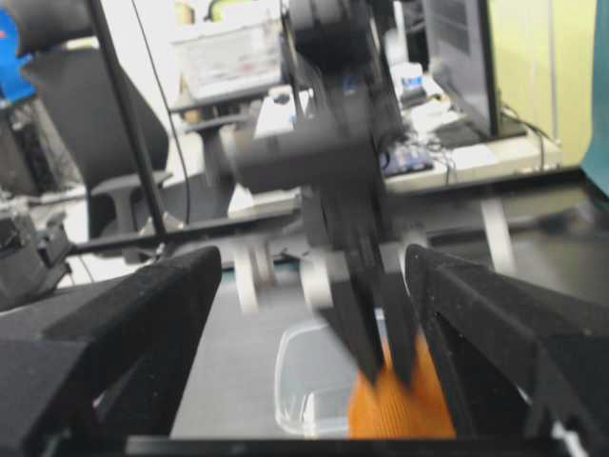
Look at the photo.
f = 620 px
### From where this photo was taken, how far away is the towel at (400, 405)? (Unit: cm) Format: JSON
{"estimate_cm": 28.3}

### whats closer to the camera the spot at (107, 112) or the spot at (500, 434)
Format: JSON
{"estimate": "spot at (500, 434)"}

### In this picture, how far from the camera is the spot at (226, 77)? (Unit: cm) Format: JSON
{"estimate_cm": 206.6}

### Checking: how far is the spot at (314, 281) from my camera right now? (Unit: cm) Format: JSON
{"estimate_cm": 30.4}

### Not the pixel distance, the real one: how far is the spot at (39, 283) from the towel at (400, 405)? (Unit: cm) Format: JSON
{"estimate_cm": 69.8}

